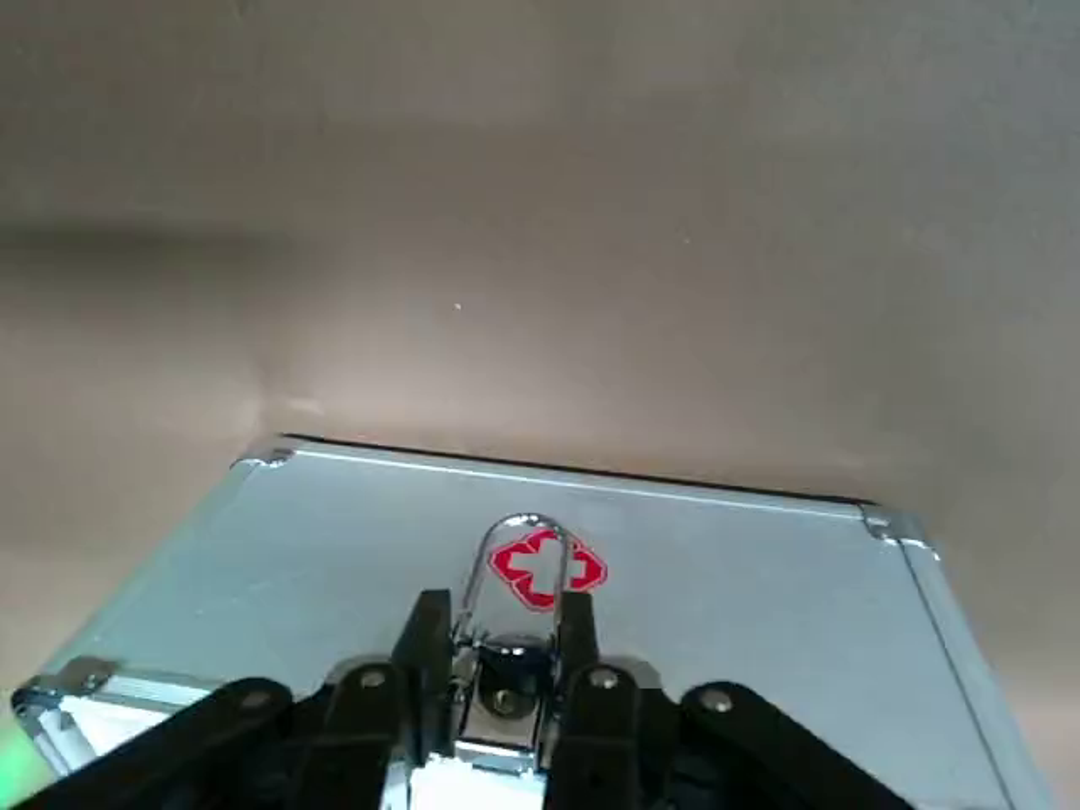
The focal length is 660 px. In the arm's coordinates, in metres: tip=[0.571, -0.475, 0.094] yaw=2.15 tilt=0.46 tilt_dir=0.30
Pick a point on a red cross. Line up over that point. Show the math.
Red cross: pixel (588, 569)
Going straight down, the gripper lands at: (508, 626)
Offset right in the picture ≈ 0.017 m
Offset up in the picture ≈ -0.017 m (measured parallel to the ground, though from here the point appears above the landing spot)
Picture right, in the arm's axes = (cos(yaw), sin(yaw)) = (cos(2.15), sin(2.15)) = (-0.547, 0.837)
Picture up, in the arm's axes = (-sin(yaw), cos(yaw)) = (-0.837, -0.547)
Move = offset right × picture right + offset up × picture up = 0.017 × (-0.547, 0.837) + (-0.017) × (-0.837, -0.547) = (0.005, 0.024) m
New position = tip + move = (0.571, -0.475) + (0.005, 0.024) = (0.576, -0.451) m
Length of the move = √(0.005² + 0.024²) = 0.025 m
Lined up already (within 0.02 m)? 0.025 ≥ 0.02, so no
